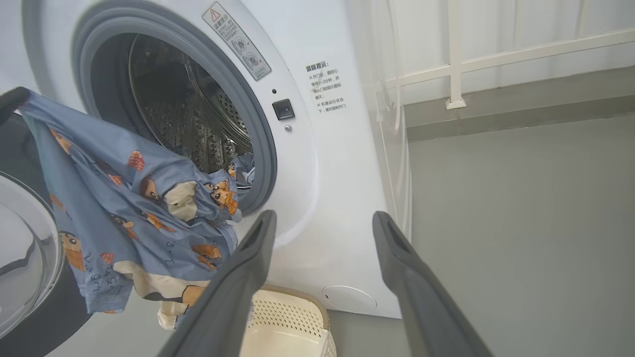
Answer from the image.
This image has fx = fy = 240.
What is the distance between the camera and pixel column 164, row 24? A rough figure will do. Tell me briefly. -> The camera depth at pixel column 164, row 24 is 254 millimetres.
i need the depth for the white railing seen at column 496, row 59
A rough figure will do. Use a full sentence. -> The white railing seen at column 496, row 59 appears at a camera distance of 899 millimetres.
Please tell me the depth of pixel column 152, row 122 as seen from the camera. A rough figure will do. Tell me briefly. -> Pixel column 152, row 122 is at a depth of 486 millimetres.
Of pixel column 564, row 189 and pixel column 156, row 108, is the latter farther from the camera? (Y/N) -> N
